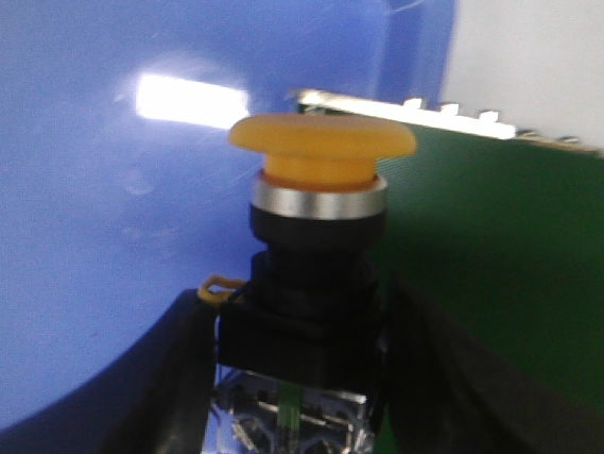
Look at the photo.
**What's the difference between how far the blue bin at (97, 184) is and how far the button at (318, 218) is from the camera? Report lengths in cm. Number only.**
16

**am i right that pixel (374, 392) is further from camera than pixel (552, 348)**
no

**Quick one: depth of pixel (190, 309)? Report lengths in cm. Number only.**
11

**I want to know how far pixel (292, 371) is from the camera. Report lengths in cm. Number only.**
11

